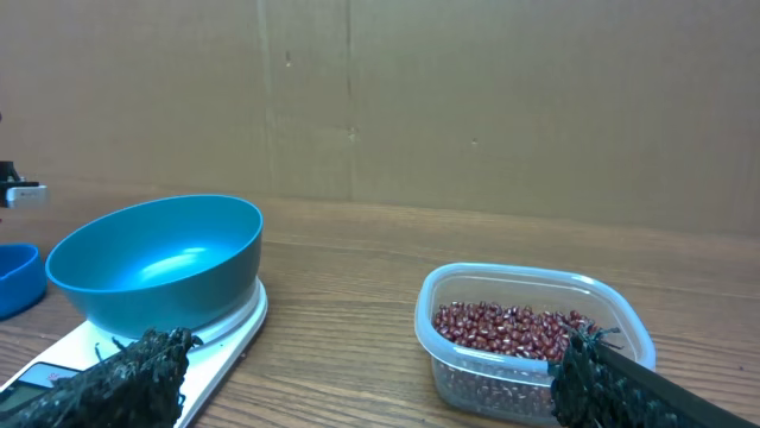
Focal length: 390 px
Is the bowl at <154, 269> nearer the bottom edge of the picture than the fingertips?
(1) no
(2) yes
1
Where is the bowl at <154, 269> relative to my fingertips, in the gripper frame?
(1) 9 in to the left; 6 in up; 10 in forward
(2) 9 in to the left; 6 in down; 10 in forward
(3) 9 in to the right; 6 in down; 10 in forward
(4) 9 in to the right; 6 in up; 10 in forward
2
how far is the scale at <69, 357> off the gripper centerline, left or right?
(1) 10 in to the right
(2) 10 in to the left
2
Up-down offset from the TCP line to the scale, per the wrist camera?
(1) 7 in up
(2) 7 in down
2
